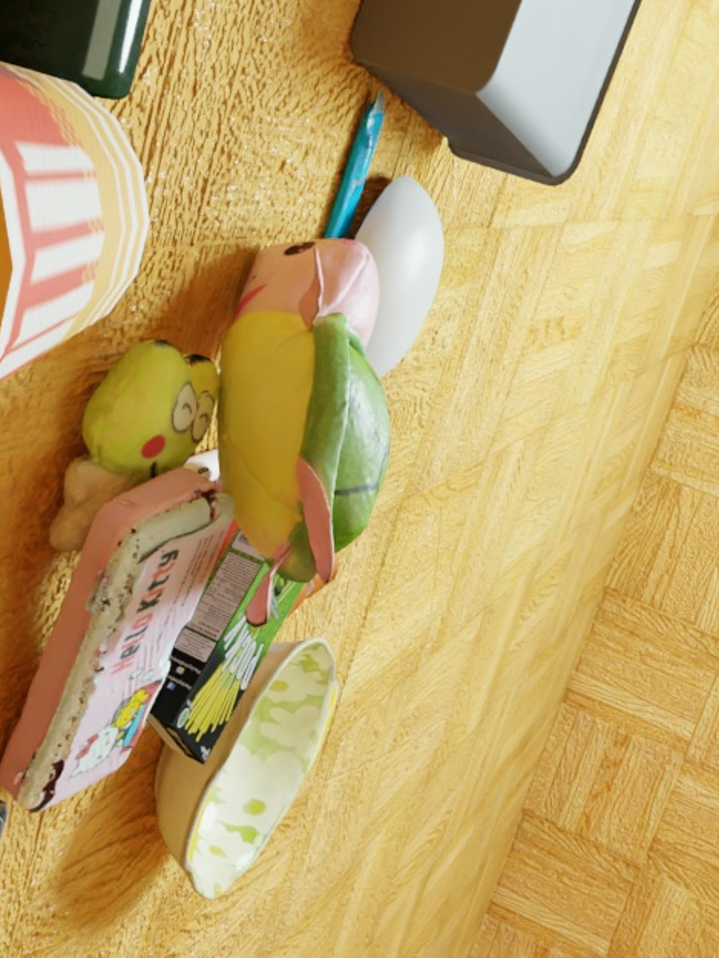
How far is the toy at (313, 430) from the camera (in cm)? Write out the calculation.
Edges: (311, 239), (311, 594)
Real span ≈ 18.1 cm
Span in the image = 594 − 239 = 355 px
Focal length ≈ 1410 px
Distance from the camera = focal length × real span ÷ span in the image = 1410 × 18.1 ÷ 355 = 71.9 cm
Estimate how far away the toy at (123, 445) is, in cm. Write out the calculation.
Edges: (205, 355), (52, 547)
Real span ≈ 11.9 cm
Span in the image = √((205 − 52)² + (547 − 355)²) = 246 px
Distance from the camera = focal length × real span ÷ span in the image = 1410 × 11.9 ÷ 246 = 68.2 cm
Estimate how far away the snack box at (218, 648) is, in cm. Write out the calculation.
Edges: (268, 563), (167, 739)
Real span ≈ 11.7 cm
Span in the image = √((268 − 167)² + (739 − 563)²) = 203 px
Distance from the camera = focal length × real span ÷ span in the image = 1410 × 11.7 ÷ 203 = 81.3 cm
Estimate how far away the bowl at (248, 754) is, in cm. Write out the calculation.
Edges: (321, 639), (181, 866)
Real span ≈ 18.3 cm
Span in the image = √((321 − 181)² + (866 − 639)²) = 267 px
Distance from the camera = focal length × real span ÷ span in the image = 1410 × 18.3 ÷ 267 = 96.6 cm
